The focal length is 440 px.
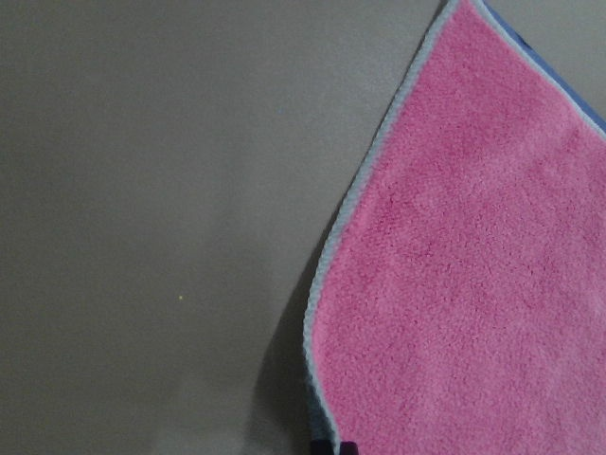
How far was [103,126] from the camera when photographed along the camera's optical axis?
14.7 centimetres

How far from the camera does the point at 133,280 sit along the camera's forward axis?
0.490ft

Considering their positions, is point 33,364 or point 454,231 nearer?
point 33,364

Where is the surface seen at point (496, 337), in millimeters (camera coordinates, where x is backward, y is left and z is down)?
(-215, -95, 53)

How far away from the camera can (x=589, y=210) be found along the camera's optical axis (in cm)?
25.5

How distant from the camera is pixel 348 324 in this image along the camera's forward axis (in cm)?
18.1

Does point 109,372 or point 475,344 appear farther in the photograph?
point 475,344

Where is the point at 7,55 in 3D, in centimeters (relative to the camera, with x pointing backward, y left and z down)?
(-13.6, 9.2, -5.4)

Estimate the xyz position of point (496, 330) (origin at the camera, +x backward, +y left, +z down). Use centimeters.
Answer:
(-21.5, -9.5, 4.9)

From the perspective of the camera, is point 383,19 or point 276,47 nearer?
point 276,47

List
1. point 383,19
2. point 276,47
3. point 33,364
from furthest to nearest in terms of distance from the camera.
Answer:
1. point 383,19
2. point 276,47
3. point 33,364

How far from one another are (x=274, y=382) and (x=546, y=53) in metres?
0.233

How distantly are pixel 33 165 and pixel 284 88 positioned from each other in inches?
3.69

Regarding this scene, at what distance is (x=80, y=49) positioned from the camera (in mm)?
145

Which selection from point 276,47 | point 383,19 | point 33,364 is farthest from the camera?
point 383,19

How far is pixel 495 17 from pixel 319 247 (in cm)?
16.1

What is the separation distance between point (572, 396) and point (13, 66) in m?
0.294

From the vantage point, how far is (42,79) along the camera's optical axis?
0.140 m

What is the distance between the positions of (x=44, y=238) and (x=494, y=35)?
229 mm

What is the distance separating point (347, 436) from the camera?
0.577 feet

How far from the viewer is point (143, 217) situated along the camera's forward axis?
0.151 metres

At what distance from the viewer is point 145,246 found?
15.1cm

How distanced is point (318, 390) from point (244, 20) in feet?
0.483
